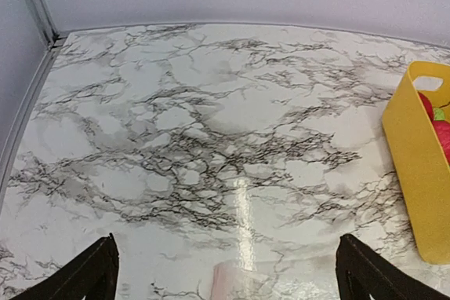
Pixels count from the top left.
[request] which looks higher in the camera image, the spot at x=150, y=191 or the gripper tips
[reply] the spot at x=150, y=191
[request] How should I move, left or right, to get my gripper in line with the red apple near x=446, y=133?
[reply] right
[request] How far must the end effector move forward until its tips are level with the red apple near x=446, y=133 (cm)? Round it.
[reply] 19
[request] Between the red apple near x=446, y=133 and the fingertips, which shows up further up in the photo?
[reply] the red apple near x=446, y=133
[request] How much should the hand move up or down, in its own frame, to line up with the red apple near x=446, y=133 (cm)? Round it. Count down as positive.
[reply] 6
